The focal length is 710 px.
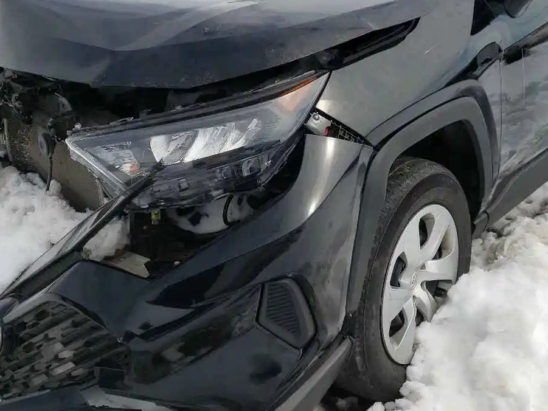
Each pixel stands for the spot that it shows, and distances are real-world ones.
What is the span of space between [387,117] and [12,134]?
1219 mm

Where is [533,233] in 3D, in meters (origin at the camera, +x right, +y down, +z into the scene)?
(1.22, 0.13, 3.30)

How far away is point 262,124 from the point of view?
1701 mm

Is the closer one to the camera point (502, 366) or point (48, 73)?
point (48, 73)

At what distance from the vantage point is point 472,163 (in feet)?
8.20

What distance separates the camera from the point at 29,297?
181 cm

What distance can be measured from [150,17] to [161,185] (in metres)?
0.49

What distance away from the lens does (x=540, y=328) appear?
7.72ft

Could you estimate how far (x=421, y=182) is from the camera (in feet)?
7.10

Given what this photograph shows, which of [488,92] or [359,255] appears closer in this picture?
[359,255]

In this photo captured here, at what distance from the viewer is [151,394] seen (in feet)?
5.45

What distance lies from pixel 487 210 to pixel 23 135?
1678 mm

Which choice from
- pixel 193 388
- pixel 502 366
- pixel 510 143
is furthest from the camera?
pixel 510 143

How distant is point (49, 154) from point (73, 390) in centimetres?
74

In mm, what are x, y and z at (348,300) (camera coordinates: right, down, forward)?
(200, 250, 1897)

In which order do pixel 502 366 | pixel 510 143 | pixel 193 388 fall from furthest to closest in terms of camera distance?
pixel 510 143 > pixel 502 366 > pixel 193 388

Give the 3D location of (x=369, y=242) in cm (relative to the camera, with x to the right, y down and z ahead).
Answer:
(26, 10, 193)

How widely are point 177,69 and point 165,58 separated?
0.15ft

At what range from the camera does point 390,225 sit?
2054 millimetres

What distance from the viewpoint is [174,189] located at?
168 centimetres

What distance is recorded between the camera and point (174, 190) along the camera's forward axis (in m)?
1.68

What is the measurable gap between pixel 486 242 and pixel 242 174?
1.93 meters

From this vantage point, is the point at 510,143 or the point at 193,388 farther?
the point at 510,143
